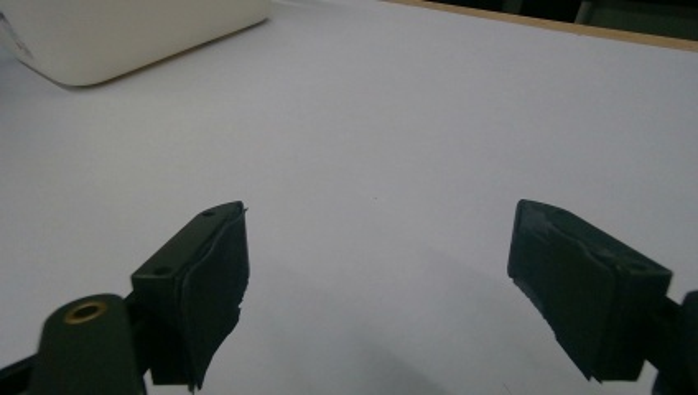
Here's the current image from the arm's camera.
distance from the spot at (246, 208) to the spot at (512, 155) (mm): 160
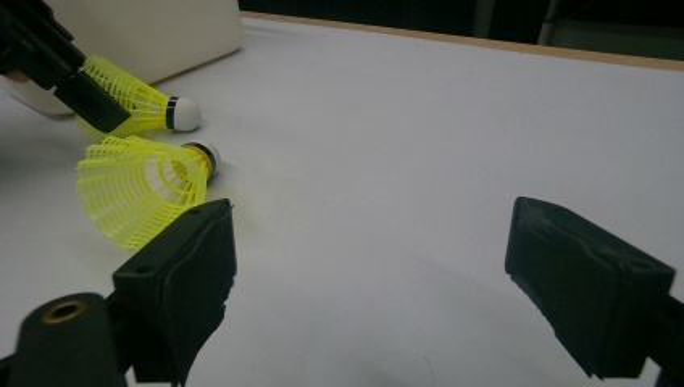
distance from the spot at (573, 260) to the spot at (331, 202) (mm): 147
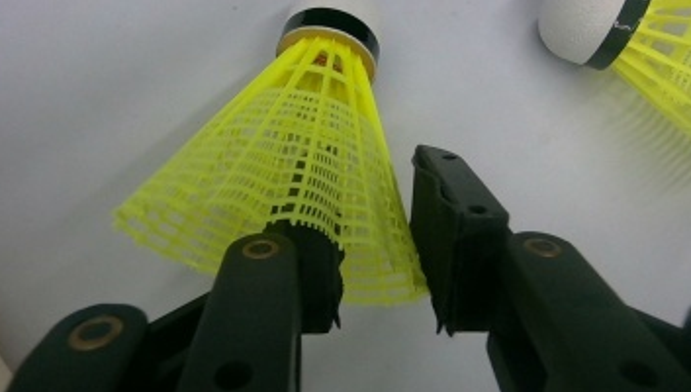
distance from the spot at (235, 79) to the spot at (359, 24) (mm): 41
